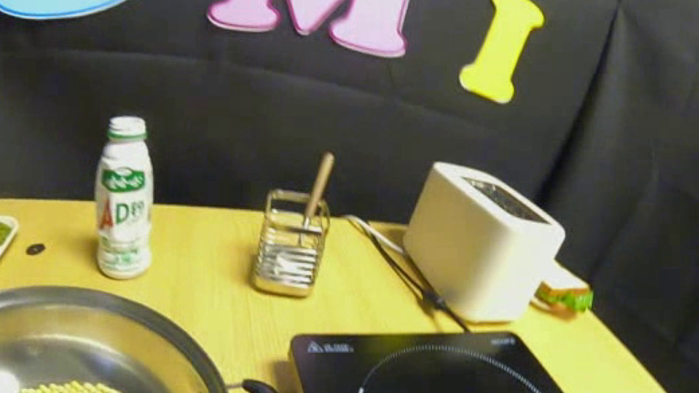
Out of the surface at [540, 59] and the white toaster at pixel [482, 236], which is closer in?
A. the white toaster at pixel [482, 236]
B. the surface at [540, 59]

A. the white toaster at pixel [482, 236]

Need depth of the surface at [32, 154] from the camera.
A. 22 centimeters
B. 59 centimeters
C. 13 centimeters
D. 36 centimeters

B. 59 centimeters

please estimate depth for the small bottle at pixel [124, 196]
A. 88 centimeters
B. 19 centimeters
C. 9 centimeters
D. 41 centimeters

D. 41 centimeters

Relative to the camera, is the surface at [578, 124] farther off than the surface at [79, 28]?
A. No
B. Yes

B. Yes

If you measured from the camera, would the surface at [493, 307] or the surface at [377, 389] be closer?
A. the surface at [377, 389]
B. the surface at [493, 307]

A. the surface at [377, 389]

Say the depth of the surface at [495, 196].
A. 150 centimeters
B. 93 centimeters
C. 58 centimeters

C. 58 centimeters

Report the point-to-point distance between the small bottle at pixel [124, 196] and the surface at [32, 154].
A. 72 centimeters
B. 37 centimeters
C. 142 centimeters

B. 37 centimeters

